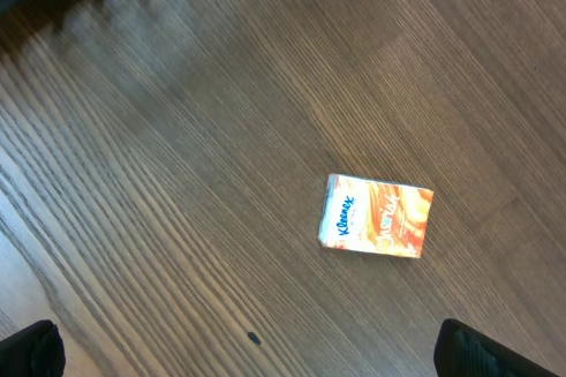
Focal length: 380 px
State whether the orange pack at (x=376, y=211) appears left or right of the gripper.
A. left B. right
B
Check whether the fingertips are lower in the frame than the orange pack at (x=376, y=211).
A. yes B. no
A
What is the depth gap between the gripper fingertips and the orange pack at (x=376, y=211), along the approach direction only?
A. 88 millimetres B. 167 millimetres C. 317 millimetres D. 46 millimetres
B
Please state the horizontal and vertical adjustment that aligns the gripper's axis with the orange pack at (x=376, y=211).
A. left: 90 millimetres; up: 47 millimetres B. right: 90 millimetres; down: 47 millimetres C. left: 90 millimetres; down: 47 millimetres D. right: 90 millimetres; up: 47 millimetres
B
